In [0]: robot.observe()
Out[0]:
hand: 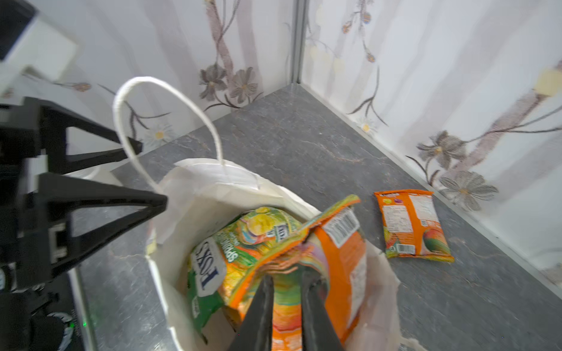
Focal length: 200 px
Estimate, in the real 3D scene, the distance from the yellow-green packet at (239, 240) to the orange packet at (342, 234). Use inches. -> ~5.0in
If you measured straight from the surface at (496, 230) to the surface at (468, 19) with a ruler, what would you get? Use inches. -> ~17.2in
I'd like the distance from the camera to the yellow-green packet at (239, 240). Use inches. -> ~9.3in
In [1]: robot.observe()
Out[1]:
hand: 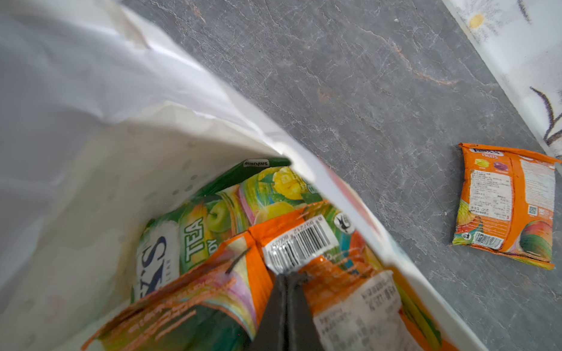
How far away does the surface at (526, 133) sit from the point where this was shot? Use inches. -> ~12.4in
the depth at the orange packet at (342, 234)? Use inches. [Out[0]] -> ~6.1in
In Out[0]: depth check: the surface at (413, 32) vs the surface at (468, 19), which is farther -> the surface at (413, 32)
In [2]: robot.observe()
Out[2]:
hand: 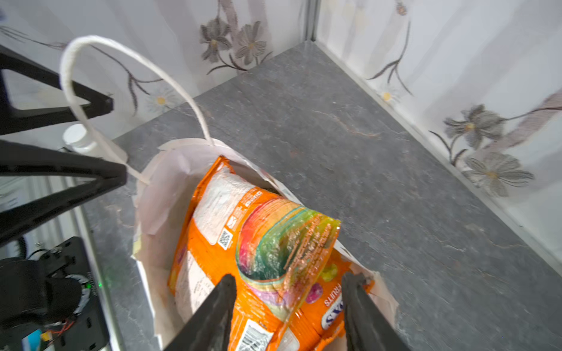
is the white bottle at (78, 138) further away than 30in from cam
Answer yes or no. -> no
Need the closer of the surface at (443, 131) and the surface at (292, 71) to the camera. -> the surface at (443, 131)
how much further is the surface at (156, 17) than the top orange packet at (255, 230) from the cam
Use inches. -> ~10.4in
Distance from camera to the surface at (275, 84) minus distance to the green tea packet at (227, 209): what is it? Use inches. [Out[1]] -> ~7.3in
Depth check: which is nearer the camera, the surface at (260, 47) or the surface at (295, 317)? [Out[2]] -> the surface at (295, 317)
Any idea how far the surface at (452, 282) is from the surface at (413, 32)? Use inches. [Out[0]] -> ~19.1in
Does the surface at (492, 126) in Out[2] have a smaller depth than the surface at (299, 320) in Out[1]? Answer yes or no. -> no
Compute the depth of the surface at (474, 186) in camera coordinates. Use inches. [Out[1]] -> ~10.9in
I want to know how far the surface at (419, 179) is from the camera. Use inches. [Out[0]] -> ~21.5in
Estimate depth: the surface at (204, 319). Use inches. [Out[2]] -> ~2.7in
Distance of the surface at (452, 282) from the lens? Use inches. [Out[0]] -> ~15.8in
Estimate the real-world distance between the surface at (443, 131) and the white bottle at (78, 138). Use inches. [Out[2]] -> ~29.8in
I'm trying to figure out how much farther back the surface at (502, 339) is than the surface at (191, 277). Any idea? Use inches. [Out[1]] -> ~6.9in
